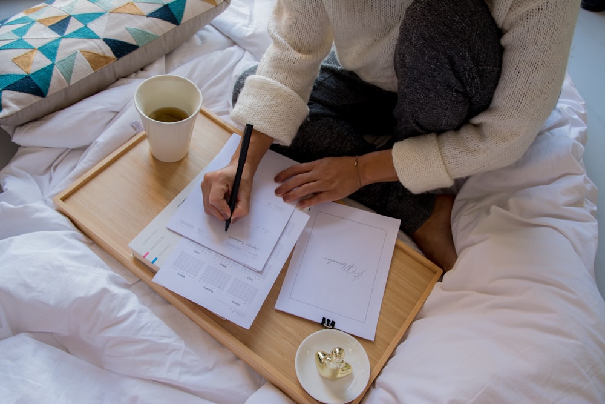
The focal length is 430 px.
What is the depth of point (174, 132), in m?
0.796
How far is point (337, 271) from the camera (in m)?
0.781
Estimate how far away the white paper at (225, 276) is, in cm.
71.3
